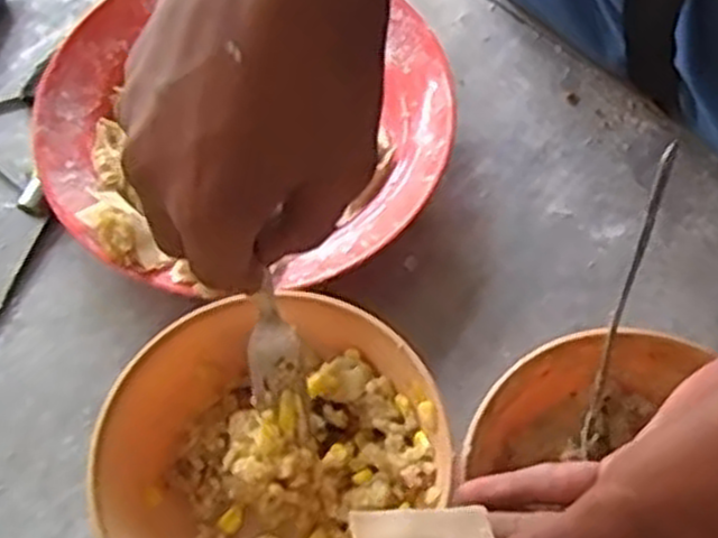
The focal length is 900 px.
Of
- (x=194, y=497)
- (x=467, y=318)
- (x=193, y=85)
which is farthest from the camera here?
(x=467, y=318)

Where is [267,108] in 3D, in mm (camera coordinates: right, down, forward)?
(-26, -46, 258)

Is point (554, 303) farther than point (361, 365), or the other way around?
point (554, 303)

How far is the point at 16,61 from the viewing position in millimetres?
517

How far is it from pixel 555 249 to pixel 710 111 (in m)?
0.102

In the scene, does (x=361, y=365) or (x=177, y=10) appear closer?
(x=177, y=10)

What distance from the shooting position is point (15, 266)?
454 mm

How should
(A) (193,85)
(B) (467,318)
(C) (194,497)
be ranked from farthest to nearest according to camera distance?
(B) (467,318) > (C) (194,497) > (A) (193,85)

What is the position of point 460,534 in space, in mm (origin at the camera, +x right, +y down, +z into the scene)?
(36, 95, 324)

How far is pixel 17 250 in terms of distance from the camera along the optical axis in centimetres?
45.8

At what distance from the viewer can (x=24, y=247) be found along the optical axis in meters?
0.459

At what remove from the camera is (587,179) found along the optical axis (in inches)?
19.15

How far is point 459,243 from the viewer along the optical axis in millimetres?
467

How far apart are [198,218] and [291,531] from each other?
0.601ft

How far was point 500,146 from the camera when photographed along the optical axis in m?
0.495

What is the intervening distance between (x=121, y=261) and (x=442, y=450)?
17.0 cm

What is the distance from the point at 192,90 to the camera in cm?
26.0

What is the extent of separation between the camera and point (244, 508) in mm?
399

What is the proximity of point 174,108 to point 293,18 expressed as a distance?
0.044 meters

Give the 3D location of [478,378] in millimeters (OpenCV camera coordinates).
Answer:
(58, 53, 436)

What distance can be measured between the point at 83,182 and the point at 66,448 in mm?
134

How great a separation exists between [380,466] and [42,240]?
0.212 metres

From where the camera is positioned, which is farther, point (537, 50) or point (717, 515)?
point (537, 50)
